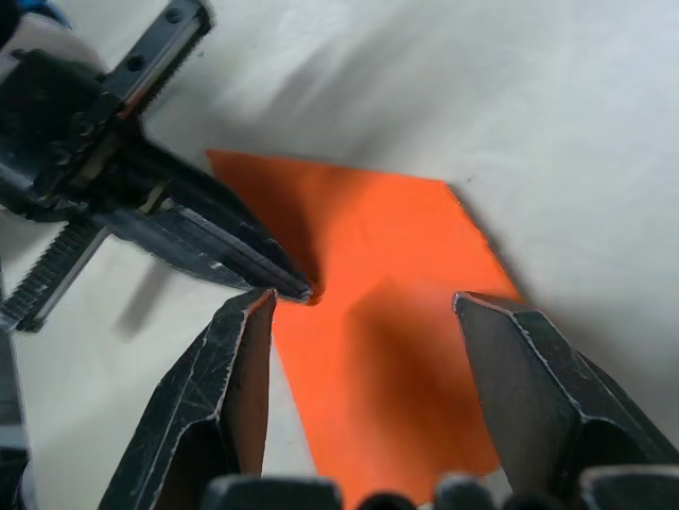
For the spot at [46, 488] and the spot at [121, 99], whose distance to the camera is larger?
the spot at [46, 488]
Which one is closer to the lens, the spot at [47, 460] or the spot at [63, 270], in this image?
the spot at [63, 270]
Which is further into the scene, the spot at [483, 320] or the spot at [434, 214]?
the spot at [434, 214]
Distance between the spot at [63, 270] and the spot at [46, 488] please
approximately 4 inches
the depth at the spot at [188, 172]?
approximately 5 inches
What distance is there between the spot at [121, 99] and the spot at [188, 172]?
approximately 1 inch
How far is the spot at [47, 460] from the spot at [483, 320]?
approximately 7 inches
